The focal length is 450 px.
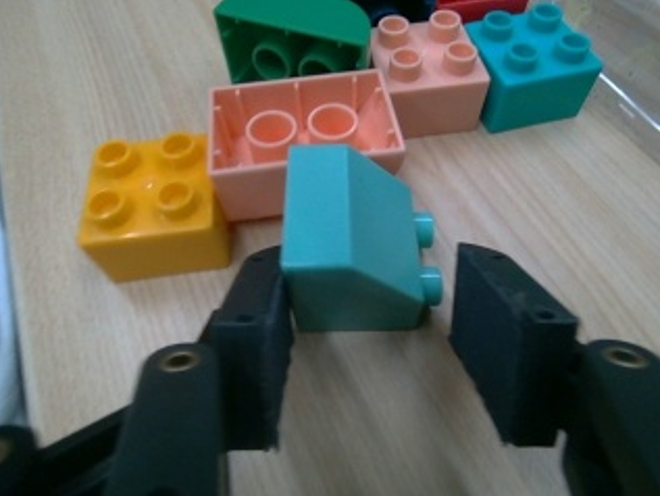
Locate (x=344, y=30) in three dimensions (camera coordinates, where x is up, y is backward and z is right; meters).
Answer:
(0.060, -0.125, 0.004)

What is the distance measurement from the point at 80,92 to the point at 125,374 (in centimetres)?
10.9

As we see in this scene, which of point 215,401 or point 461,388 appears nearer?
point 215,401

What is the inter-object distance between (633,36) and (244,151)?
154mm

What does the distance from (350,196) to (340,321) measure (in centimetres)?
3.1

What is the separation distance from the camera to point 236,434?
71 mm

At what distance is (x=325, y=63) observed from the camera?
13.1cm

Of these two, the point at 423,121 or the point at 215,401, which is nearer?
the point at 215,401

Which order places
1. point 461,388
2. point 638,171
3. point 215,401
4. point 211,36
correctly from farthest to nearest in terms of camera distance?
point 211,36, point 638,171, point 461,388, point 215,401

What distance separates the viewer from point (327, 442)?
0.324ft

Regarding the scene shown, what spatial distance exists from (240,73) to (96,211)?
0.220 feet

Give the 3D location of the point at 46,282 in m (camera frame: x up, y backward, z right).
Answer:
(-0.009, -0.122, -0.077)

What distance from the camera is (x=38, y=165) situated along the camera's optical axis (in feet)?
0.474

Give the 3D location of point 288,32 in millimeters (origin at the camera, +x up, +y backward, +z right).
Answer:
(62, -130, -12)

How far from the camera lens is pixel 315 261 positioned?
7.3 cm

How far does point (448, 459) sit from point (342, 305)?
42mm

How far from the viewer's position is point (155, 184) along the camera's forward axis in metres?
0.114

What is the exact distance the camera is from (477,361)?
0.082 m

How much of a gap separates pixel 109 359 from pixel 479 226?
103mm

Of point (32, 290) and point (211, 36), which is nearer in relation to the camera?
point (32, 290)

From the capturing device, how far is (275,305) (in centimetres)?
7.2

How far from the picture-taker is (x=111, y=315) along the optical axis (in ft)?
0.382

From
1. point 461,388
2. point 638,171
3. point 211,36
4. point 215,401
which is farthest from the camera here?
point 211,36
